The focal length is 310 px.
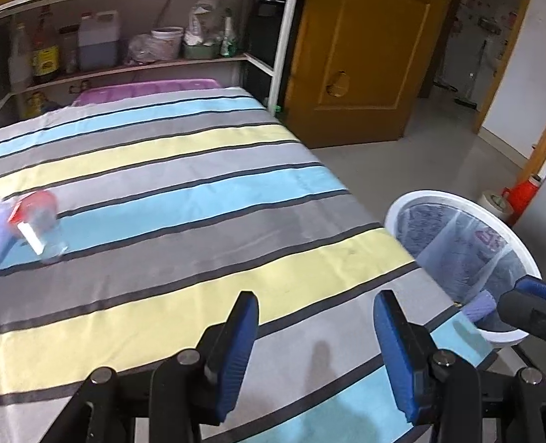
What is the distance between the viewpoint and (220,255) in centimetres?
22.1

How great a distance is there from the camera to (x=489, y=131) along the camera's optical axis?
2019 mm

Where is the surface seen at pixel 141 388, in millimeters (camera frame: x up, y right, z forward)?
(-47, -39, 72)

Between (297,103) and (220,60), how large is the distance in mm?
364

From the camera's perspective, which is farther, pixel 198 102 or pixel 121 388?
pixel 198 102

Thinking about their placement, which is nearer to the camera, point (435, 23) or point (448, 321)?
point (448, 321)

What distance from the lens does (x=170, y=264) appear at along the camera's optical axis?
0.682 feet

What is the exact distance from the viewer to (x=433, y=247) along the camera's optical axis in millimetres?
429

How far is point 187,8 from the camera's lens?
39.43 inches

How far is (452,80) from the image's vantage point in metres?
2.704

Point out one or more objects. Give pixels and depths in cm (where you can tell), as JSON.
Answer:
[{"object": "striped tablecloth", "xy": [170, 195], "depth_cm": 26.1}, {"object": "clear red-labelled wrapper", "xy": [38, 220]}]

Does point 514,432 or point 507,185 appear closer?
point 514,432

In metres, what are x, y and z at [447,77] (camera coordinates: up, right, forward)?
(1.573, 1.832, 2.653)

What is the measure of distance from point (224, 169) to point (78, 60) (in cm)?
101.8

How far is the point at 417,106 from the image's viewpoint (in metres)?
2.302

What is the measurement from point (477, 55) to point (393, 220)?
3.751 meters

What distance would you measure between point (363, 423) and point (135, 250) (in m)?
0.191

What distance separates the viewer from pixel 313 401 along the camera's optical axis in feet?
0.484
